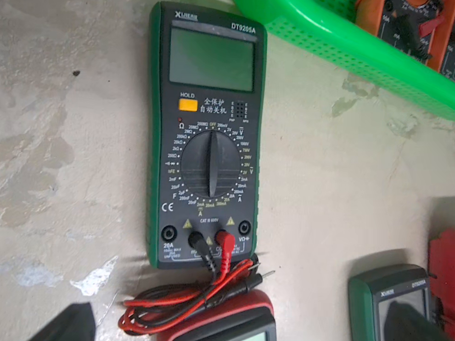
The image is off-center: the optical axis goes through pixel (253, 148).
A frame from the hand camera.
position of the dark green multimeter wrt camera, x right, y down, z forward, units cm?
(-2.2, -0.6, 21.1)
